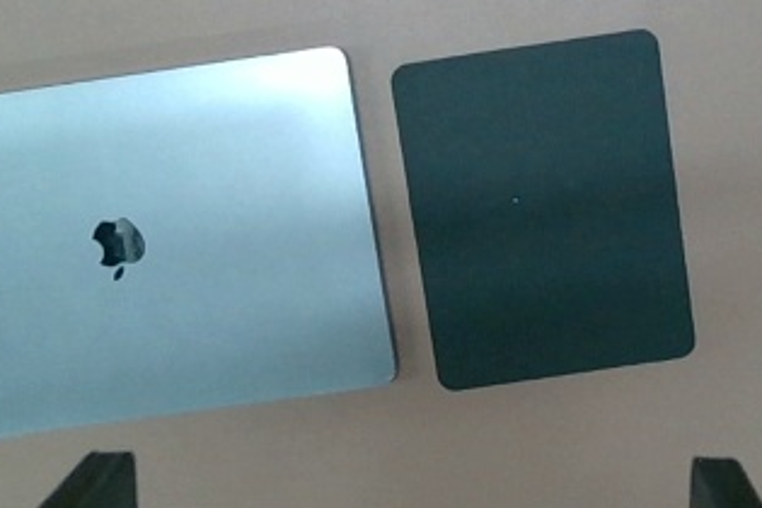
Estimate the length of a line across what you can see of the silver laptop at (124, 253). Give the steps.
Actual size: about 20.9 cm
Opposite edges: (100, 82), (147, 415)
Size in the image = sqrt((147 - 100)^2 + (415 - 82)^2) = 336 px
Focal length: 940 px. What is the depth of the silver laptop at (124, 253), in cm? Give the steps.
Distance = focal length * actual size / size in the image = 940 * 20.9 / 336 = 58.5 cm
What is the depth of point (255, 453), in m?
0.596
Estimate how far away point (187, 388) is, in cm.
58.0
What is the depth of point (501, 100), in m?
0.573
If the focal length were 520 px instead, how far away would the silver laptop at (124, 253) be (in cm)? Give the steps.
Distance = focal length * actual size / size in the image = 520 * 20.9 / 336 = 32.3 cm
